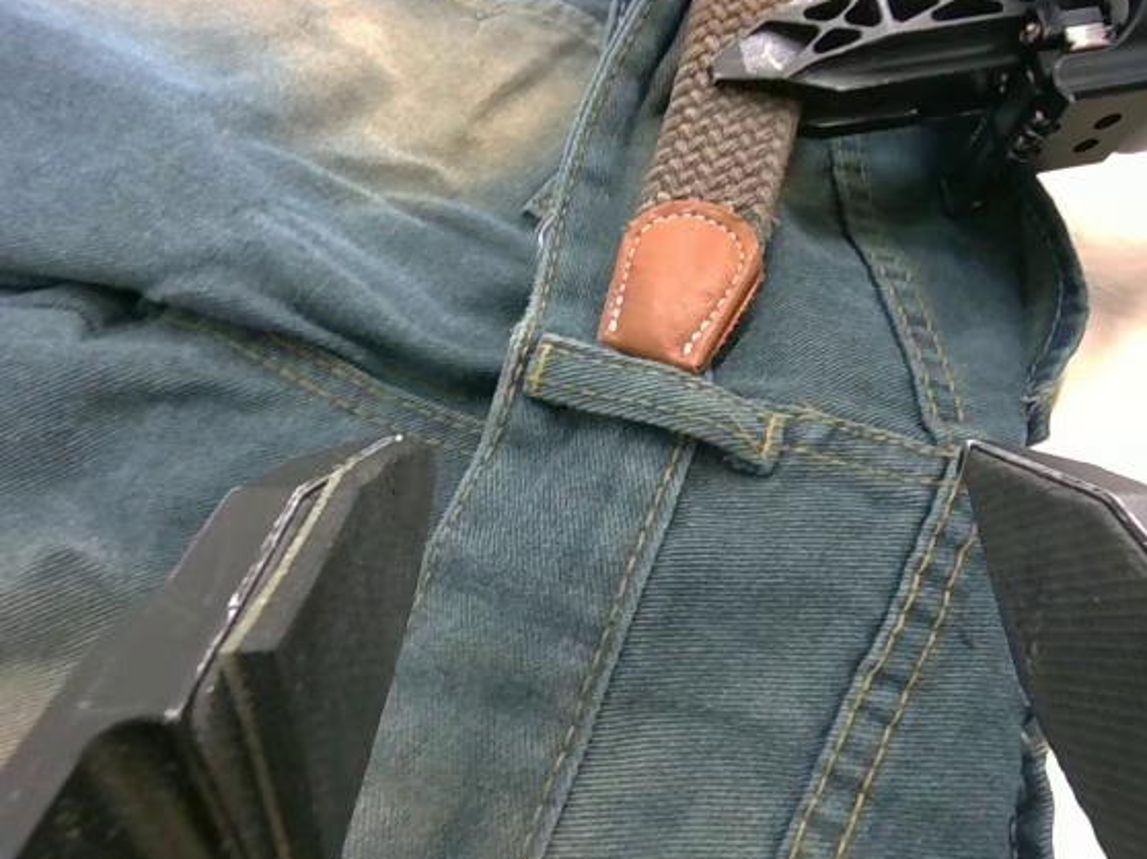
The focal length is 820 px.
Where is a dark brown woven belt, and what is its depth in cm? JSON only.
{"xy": [687, 274], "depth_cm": 16.9}
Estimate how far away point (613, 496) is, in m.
0.160
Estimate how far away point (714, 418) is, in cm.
16.4
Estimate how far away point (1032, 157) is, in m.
0.188
